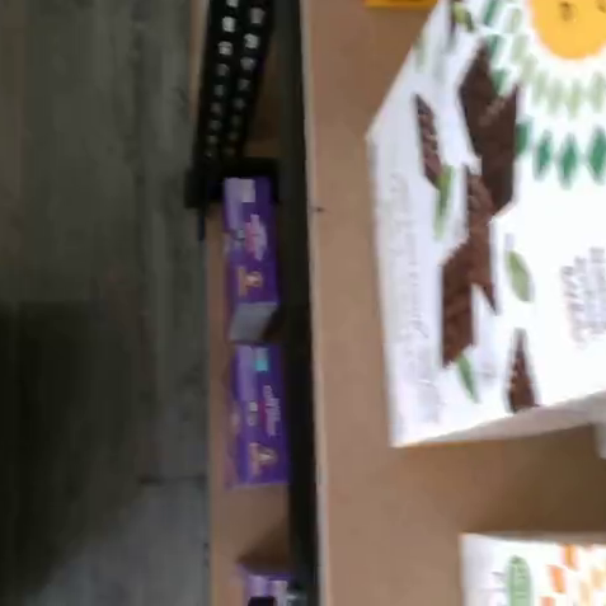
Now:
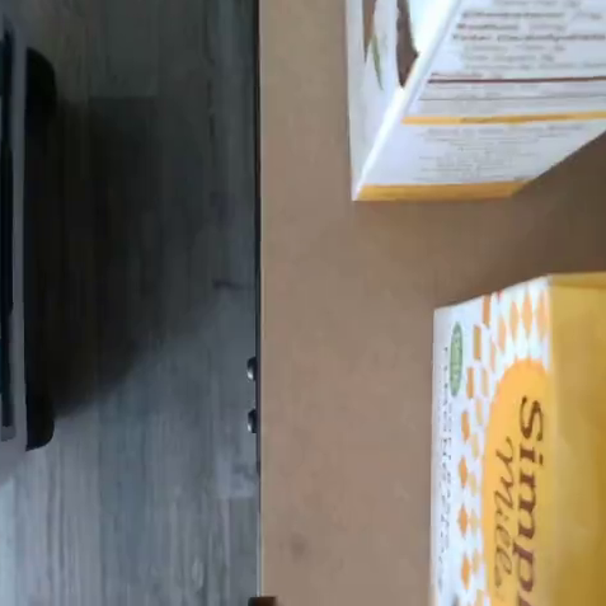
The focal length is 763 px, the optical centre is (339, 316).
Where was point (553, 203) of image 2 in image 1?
[541, 447]
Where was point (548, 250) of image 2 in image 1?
[542, 484]
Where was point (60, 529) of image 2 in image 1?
out of view
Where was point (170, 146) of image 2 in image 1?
[100, 348]
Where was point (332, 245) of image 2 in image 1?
[380, 486]
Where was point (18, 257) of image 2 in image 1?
out of view
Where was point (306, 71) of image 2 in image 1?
[353, 349]
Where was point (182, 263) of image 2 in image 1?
[108, 462]
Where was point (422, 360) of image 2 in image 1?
[456, 579]
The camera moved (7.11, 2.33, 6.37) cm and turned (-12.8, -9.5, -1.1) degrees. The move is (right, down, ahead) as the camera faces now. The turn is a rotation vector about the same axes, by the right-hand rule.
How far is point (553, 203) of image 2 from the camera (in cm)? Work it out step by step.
Match in image 1: (541, 447)
Lens distortion: small
Corrected for the turn = (541, 447) rotated by (12.8, 9.5, 1.1) degrees = (679, 283)
Disparity in x = 679 - 553 = 126 px
Pixels from centre = 679 - 339 = 340 px
Depth = (focal length · move right - pixels from centre · move ahead) / disparity = (763 · 7.11 - 340 · 6.37) / 126 = (5424.93 - 2165.8) / 126 = 3259.13 / 126 = 25.9 cm
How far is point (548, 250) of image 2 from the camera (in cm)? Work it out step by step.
Match in image 1: (542, 484)
Lens distortion: small
Corrected for the turn = (542, 484) rotated by (12.8, 9.5, 1.1) degrees = (677, 320)
Disparity in x = 677 - 548 = 129 px
Pixels from centre = 677 - 339 = 338 px
Depth = (focal length · move right - pixels from centre · move ahead) / disparity = (763 · 7.11 - 338 · 6.37) / 129 = (5424.93 - 2153.06) / 129 = 3271.87 / 129 = 25.4 cm
